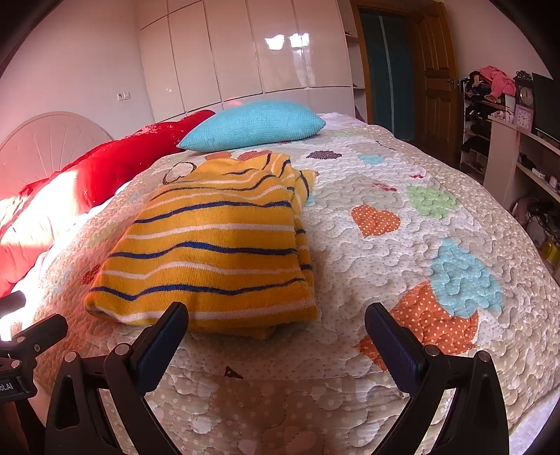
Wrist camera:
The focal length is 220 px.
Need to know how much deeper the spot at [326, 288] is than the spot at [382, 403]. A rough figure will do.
8 cm.
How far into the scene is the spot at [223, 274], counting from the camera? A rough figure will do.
15 cm.
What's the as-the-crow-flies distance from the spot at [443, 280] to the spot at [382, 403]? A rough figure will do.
11 cm.
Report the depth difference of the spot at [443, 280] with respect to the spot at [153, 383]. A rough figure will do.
8 cm.
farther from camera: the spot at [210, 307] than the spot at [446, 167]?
No.
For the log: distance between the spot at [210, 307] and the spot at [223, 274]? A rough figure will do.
3 cm.
